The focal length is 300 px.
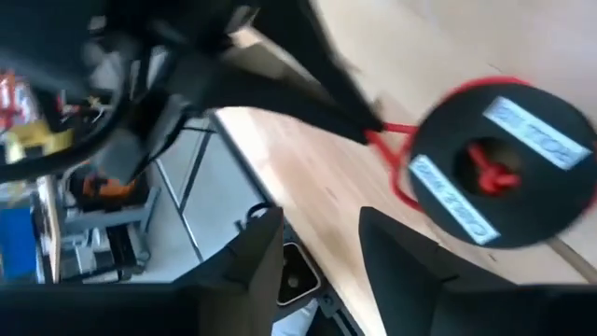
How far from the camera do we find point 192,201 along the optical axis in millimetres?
2214

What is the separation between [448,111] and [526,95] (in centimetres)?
2.8

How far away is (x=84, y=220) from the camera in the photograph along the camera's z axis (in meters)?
2.69

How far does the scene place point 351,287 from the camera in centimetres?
22.5

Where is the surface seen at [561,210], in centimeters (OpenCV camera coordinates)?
(9.5, 1.6, 10.8)

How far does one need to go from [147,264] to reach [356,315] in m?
3.34

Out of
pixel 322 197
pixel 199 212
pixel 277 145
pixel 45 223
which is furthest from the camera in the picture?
pixel 45 223

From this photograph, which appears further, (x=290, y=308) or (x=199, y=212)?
(x=199, y=212)

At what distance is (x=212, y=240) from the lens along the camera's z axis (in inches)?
80.02

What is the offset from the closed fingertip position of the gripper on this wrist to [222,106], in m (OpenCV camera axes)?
(-0.040, -0.042, 0.012)

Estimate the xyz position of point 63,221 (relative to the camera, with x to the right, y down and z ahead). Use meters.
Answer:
(-1.964, 0.468, 2.528)

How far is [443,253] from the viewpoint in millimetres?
70

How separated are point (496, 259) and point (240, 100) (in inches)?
5.84

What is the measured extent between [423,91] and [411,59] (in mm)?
21

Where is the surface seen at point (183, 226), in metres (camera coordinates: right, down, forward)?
(-0.895, 0.473, 2.373)

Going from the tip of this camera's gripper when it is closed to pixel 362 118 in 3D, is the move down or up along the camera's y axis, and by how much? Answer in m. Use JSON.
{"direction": "up", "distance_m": 0.039}

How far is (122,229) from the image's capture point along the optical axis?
3044 mm

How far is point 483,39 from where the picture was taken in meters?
0.15

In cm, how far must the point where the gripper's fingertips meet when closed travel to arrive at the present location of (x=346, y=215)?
11.7

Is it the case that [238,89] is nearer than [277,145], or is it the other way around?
[238,89]

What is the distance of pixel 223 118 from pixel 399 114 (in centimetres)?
21.4

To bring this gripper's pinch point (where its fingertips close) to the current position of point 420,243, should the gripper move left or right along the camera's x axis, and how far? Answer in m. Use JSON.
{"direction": "right", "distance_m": 0.020}

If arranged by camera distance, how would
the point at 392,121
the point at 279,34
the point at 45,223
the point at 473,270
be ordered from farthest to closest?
the point at 45,223
the point at 392,121
the point at 279,34
the point at 473,270

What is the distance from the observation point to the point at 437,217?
5.49 inches

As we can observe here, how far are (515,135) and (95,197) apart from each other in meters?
3.28

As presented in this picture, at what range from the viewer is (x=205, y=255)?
6.994 feet

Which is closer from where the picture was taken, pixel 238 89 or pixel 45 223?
pixel 238 89
